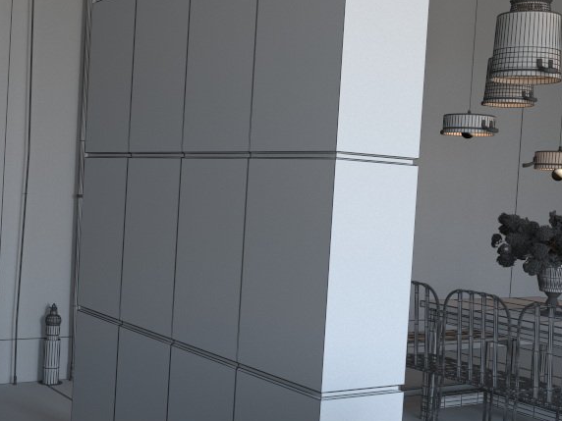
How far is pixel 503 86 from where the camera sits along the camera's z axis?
19.0 feet

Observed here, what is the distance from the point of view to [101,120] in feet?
14.5

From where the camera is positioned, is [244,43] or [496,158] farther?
[496,158]

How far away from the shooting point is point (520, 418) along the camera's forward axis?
6172mm

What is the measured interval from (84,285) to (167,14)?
59.9 inches

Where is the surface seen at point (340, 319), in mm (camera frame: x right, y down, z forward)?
(201, 373, 3013)

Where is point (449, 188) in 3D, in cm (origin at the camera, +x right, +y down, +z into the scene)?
(161, -21, 860)

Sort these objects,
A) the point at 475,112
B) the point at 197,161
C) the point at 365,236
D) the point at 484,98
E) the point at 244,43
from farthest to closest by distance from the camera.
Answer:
the point at 475,112 → the point at 484,98 → the point at 197,161 → the point at 244,43 → the point at 365,236

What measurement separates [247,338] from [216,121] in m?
0.89

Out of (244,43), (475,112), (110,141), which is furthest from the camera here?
(475,112)

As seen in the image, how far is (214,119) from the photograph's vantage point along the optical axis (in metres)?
3.57

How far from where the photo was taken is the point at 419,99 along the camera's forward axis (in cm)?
318

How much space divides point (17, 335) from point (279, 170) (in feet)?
11.6

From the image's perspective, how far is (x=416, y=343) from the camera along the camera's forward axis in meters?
5.31

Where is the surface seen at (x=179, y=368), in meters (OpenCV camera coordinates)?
(-0.44, 0.68, 3.73)

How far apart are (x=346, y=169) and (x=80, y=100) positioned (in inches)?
146

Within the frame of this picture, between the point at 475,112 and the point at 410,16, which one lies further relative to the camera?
the point at 475,112

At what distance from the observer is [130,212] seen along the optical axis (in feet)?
13.6

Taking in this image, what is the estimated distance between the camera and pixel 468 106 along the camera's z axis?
8687 mm

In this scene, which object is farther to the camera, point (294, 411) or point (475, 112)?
point (475, 112)

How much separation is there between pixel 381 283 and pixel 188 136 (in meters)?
1.12

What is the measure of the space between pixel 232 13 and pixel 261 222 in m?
0.87

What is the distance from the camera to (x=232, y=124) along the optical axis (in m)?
3.46
